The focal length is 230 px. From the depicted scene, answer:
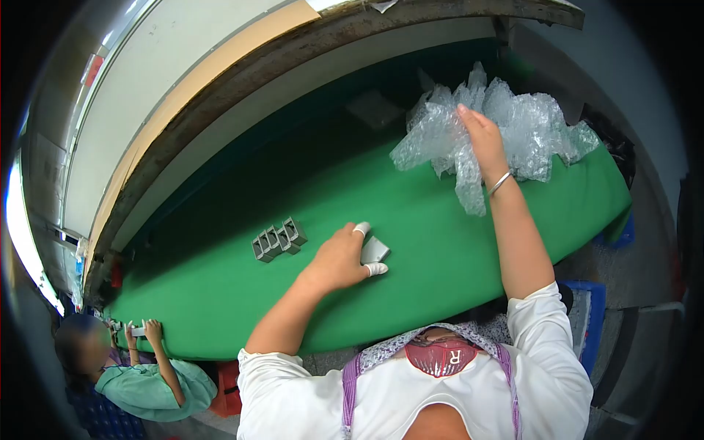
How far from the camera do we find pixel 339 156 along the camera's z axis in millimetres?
517

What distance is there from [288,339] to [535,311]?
1.243ft

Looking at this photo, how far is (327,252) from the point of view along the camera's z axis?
346 millimetres

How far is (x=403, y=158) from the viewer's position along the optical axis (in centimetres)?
32.2

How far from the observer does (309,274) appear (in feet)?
1.065

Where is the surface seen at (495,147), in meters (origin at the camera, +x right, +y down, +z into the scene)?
(0.193, -0.111, 0.243)

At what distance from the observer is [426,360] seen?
0.225 meters

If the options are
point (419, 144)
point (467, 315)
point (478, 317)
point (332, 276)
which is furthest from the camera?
point (478, 317)

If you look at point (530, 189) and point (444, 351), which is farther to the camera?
point (530, 189)

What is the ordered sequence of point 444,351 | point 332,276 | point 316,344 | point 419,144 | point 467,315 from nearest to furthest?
point 444,351 < point 419,144 < point 332,276 < point 316,344 < point 467,315

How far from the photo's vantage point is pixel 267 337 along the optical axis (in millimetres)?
317

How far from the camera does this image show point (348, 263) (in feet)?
1.101

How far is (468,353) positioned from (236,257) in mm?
582

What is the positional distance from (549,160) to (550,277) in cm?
20.2

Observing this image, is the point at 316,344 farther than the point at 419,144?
Yes

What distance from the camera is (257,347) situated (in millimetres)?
320

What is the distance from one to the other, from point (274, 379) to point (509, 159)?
0.528 m

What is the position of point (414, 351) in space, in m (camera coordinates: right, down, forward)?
(0.078, 0.151, 0.243)

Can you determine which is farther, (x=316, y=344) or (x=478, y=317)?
(x=478, y=317)

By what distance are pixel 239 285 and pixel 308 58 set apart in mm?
535

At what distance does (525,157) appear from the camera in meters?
0.305

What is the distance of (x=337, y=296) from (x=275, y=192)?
1.069ft

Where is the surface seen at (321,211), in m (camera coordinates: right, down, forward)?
(-0.066, -0.040, 0.491)
